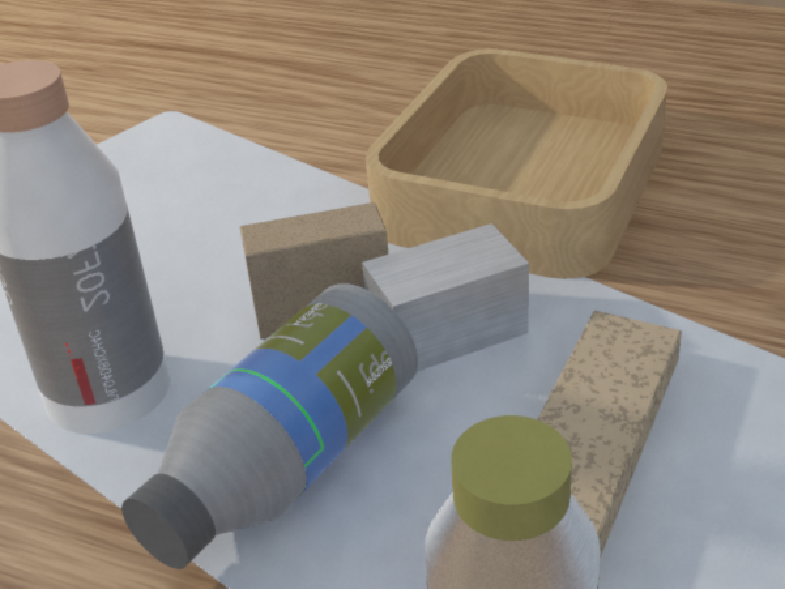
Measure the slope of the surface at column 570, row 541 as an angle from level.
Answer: ~64 degrees
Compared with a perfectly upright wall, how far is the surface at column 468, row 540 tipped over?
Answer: ~26 degrees
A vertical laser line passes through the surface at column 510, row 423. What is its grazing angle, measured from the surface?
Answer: ~90 degrees
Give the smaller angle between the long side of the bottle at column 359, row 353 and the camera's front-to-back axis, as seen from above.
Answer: ~39 degrees
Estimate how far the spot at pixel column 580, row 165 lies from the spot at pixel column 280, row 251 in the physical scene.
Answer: ~19.7 cm
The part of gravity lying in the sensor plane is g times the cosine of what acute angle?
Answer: ~37 degrees
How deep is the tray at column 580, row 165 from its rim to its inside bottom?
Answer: ~3.4 cm
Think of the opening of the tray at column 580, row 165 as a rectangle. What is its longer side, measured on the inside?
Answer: ~14.3 cm
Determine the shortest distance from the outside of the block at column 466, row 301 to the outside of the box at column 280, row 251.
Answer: ~0.6 cm
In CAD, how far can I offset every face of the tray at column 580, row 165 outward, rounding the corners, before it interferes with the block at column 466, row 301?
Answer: ~1.9 cm
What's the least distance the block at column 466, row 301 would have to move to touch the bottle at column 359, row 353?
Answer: ~0.9 cm
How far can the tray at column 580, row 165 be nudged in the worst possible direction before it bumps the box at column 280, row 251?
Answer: ~3.1 cm
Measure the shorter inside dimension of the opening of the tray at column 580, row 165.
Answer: ~11.5 cm
